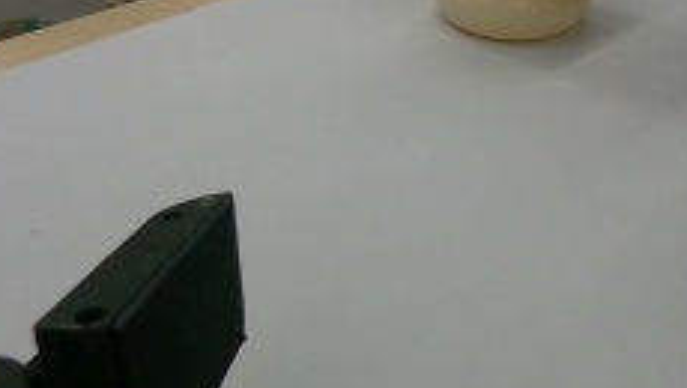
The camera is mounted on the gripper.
sensor-to-surface at [210, 237] distance - 0.09 m.
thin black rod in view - No.
camera depth of the surface at [106, 61] - 0.42 m.
white tabletop (x, y) - [419, 216]
